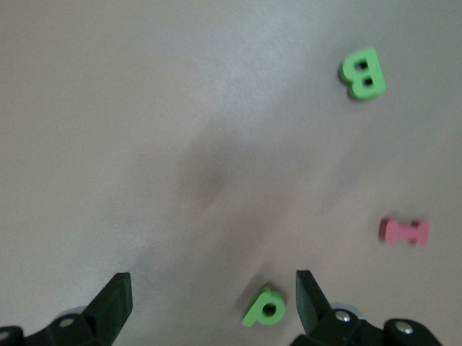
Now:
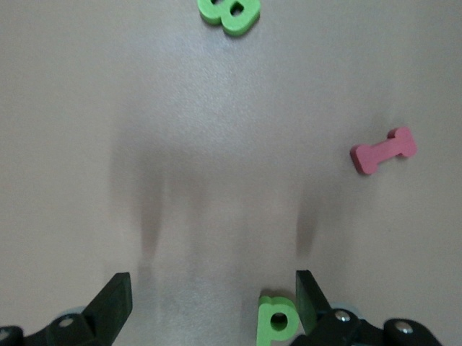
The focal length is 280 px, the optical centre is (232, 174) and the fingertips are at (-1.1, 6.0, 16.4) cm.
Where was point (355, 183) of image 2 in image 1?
[372, 242]
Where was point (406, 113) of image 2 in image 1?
[432, 214]
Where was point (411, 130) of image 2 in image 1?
[429, 227]
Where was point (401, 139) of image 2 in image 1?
[421, 230]
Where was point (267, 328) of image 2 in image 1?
[256, 313]
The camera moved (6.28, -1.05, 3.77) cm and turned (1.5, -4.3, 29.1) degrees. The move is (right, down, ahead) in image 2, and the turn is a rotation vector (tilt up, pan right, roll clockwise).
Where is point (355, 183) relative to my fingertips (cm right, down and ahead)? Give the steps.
Match in image 1: (372, 242)
Lens distortion: small
Corrected for the turn = (372, 242) rotated by (-1.5, 4.3, -29.1) degrees = (417, 167)
Parallax in x = 417 − 355 = 62 px
Pixels from centre = 417 − 232 = 185 px
Depth = (focal length × move right − pixels from centre × move ahead) ÷ parallax = (280 × 6.28 − 185 × 3.77) ÷ 62 = (1758.4 − 697.45) ÷ 62 = 1060.95 ÷ 62 = 17.1 cm
Right of the camera = (x − centre x) × depth ÷ focal length = (355 − 232) × 17.1 ÷ 280 = 7.5 cm
Down from the camera = (y − centre y) × depth ÷ focal length = (183 − 174) × 17.1 ÷ 280 = 0.5 cm
From the fingertips = (right, down, depth) − fingertips = (7.5, 0.5, 17.1) − (-1.1, 6.0, 16.4) = (8.6, -5.5, 0.7) cm
Between the fingers? no
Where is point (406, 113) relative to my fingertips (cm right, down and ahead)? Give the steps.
Match in image 1: (432, 214)
Lens distortion: small
Corrected for the turn = (432, 214) rotated by (-1.5, 4.3, -29.1) degrees = (460, 110)
Parallax in x = 460 − 406 = 54 px
Pixels from centre = 460 − 232 = 228 px
Depth = (focal length × move right − pixels from centre × move ahead) ÷ parallax = (280 × 6.28 − 228 × 3.77) ÷ 54 = (1758.4 − 859.56) ÷ 54 = 898.84 ÷ 54 = 16.6 cm
Right of the camera = (x − centre x) × depth ÷ focal length = (406 − 232) × 16.6 ÷ 280 = 10.3 cm
Down from the camera = (y − centre y) × depth ÷ focal length = (113 − 174) × 16.6 ÷ 280 = -3.6 cm
From the fingertips = (right, down, depth) − fingertips = (10.3, -3.6, 16.6) − (-1.1, 6.0, 16.4) = (11.4, -9.6, 0.2) cm
Between the fingers? no
